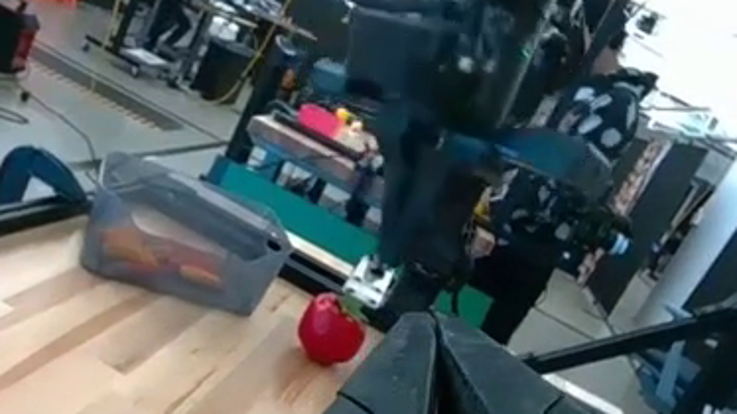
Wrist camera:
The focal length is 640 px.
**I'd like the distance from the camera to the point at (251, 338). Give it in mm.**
About 615 millimeters from the camera.

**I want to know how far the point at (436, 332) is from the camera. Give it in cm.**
Roughly 9.5 centimeters from the viewpoint.

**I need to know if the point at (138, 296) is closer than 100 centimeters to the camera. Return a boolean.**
True

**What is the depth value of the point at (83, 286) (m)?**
That's 0.561 meters.

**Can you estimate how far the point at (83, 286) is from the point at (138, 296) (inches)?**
Best guess: 1.9 inches.

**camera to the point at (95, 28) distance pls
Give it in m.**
5.145 meters, roughly.

